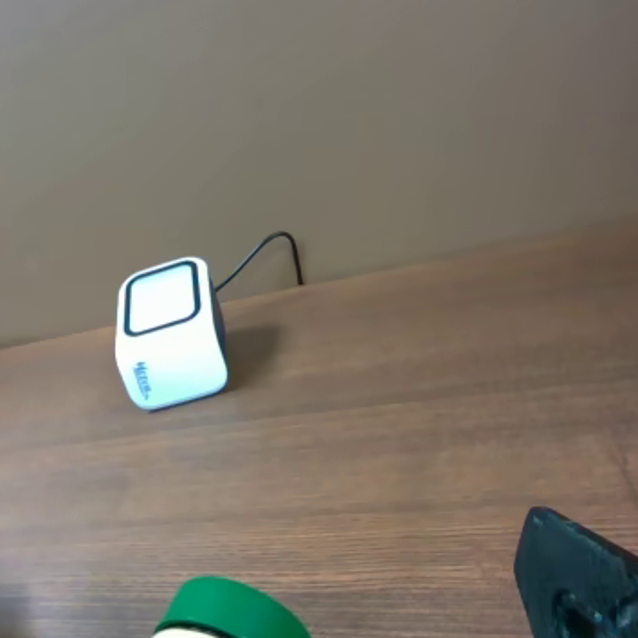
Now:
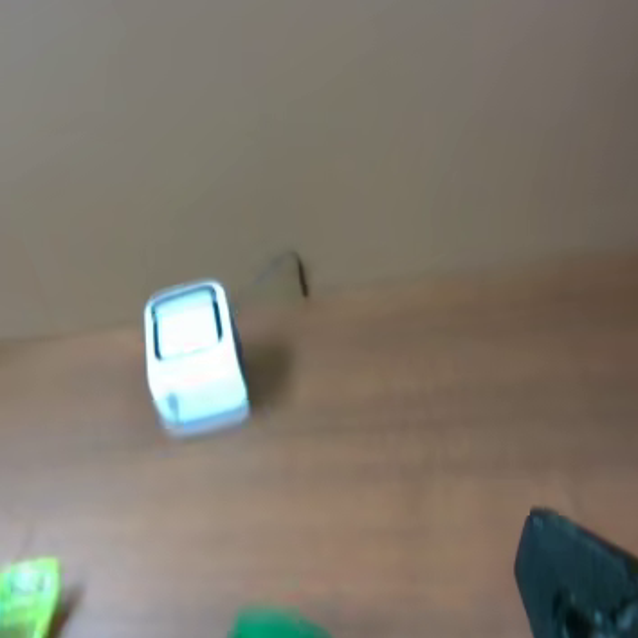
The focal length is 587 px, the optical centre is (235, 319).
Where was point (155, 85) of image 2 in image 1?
[134, 41]
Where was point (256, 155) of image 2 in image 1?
[243, 116]
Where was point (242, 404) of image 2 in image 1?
[220, 378]
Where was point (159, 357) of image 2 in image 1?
[129, 331]
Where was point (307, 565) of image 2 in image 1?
[281, 548]
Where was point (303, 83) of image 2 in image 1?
[290, 30]
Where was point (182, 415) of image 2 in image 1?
[151, 387]
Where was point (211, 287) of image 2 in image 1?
[192, 262]
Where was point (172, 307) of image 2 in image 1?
[148, 283]
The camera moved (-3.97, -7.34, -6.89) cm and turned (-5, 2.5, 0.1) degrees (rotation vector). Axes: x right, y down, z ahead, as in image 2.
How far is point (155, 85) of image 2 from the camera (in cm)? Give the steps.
Match in image 1: (134, 41)
Lens distortion: small
Corrected for the turn = (134, 41) rotated by (5, -2.5, -0.1) degrees = (101, -27)
Disparity in y = -27 - 85 = -112 px
Pixels from centre = -27 - 319 = -346 px
Depth = (focal length · move down - pixels from centre · move ahead) / disparity = (587 · (-7.34) - (-346) · (-6.89)) / (-112) = (-4308.58 - 2383.94) / (-112) = -6692.52 / (-112) = 59.8 cm
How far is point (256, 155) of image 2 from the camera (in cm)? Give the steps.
Match in image 1: (243, 116)
Lens distortion: small
Corrected for the turn = (243, 116) rotated by (5, -2.5, -0.1) degrees = (217, 57)
Disparity in y = 57 - 155 = -98 px
Pixels from centre = 57 - 319 = -262 px
Depth = (focal length · move down - pixels from centre · move ahead) / disparity = (587 · (-7.34) - (-262) · (-6.89)) / (-98) = (-4308.58 - 1805.18) / (-98) = -6113.76 / (-98) = 62.4 cm
